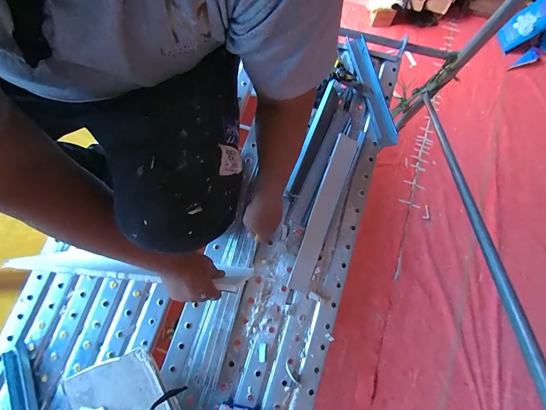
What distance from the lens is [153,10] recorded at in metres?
0.198

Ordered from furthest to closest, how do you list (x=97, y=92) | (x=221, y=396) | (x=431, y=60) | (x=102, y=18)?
(x=431, y=60), (x=221, y=396), (x=97, y=92), (x=102, y=18)

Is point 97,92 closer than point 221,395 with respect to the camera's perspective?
Yes

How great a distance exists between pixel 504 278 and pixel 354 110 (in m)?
0.555

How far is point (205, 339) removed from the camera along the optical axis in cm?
62.2

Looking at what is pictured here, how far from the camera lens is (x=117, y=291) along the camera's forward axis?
0.649 m

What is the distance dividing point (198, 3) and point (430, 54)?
38.26 inches

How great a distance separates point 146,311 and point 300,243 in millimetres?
436

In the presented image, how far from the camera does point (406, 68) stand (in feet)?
3.237

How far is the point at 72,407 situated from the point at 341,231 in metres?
0.744

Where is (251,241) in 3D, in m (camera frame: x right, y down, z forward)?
(-0.056, 0.094, 0.644)

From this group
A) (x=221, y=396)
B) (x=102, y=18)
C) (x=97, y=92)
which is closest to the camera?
(x=102, y=18)

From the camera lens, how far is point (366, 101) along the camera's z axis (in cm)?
74.6

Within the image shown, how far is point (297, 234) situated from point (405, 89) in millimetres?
809

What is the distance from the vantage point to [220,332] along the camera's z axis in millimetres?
614

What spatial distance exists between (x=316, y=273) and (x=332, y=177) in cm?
26.5

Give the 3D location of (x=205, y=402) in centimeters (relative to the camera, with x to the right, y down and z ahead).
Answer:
(-16.2, 47.6, 60.0)

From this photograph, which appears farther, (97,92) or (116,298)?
(116,298)

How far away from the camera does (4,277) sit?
1.098 m

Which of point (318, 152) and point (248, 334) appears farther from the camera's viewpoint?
point (318, 152)

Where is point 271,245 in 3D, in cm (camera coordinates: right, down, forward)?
(-0.5, 10.8, 67.5)

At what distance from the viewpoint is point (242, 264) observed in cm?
64.5

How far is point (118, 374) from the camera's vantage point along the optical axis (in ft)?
1.838
